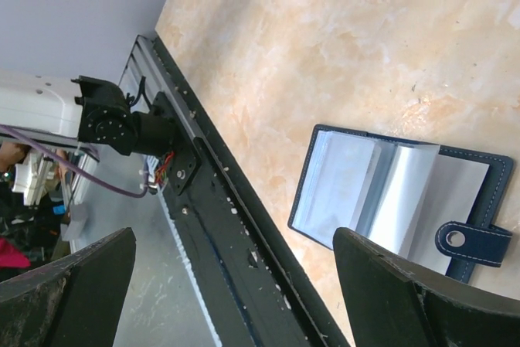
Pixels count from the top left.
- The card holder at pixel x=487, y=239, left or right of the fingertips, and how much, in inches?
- right: 5.7 in
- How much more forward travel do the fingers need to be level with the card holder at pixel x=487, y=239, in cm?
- 2.0 cm
